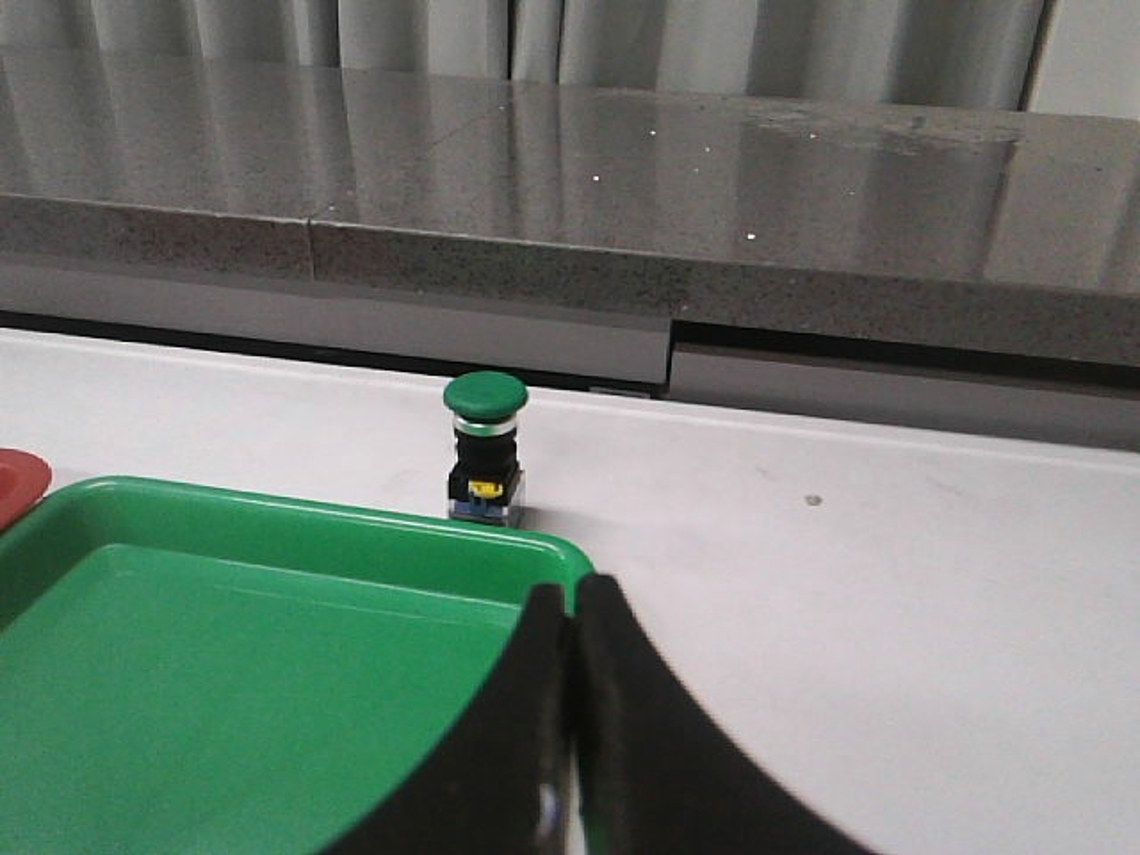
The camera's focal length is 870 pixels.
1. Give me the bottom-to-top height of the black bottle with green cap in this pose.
In this pose, the height of the black bottle with green cap is 76 millimetres.
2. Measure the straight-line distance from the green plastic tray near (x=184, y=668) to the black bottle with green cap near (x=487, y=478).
The Euclidean distance from the green plastic tray near (x=184, y=668) to the black bottle with green cap near (x=487, y=478) measures 143 millimetres.
